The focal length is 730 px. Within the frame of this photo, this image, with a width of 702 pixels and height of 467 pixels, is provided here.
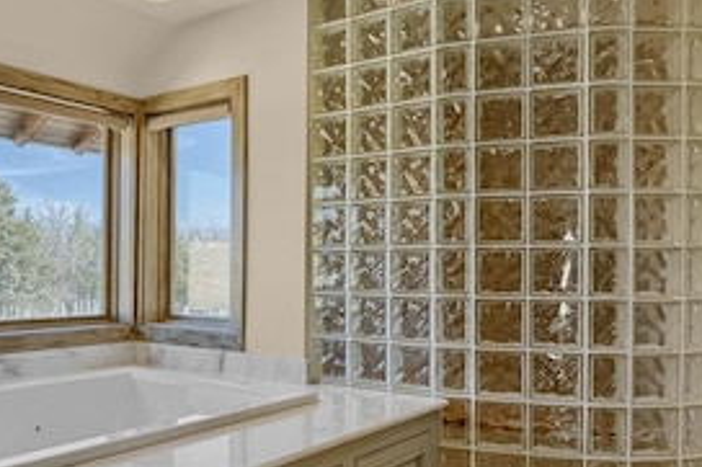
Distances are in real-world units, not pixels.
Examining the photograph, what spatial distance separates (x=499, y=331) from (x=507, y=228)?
388mm

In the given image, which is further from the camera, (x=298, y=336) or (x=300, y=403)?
(x=298, y=336)

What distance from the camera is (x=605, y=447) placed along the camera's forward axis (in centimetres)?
271

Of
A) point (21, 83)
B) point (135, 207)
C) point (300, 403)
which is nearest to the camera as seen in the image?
point (300, 403)

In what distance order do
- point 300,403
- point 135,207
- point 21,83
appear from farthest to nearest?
point 135,207
point 21,83
point 300,403

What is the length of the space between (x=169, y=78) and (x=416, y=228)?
1582mm

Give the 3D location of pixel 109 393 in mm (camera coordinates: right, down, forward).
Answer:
(-1103, 730, 3161)

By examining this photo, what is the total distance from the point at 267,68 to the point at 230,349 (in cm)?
131

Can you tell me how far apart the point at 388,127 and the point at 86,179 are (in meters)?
1.62

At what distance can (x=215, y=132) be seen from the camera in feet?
11.9

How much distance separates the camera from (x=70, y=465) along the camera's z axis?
1710 mm

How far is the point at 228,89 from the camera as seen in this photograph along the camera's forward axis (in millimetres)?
3439

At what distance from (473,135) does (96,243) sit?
1.99 m

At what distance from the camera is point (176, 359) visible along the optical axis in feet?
11.4

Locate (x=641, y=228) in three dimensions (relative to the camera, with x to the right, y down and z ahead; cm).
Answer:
(101, -1, 276)

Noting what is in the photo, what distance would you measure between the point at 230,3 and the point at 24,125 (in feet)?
3.68

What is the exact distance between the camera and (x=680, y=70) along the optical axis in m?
2.79

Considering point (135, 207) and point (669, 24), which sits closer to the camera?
point (669, 24)

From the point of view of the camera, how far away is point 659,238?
2763mm

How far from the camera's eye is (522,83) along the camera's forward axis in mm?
2827

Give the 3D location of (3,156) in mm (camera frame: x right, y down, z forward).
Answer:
(-1603, -354, 3198)

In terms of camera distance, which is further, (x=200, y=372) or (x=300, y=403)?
(x=200, y=372)

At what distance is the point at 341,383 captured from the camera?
3.09m
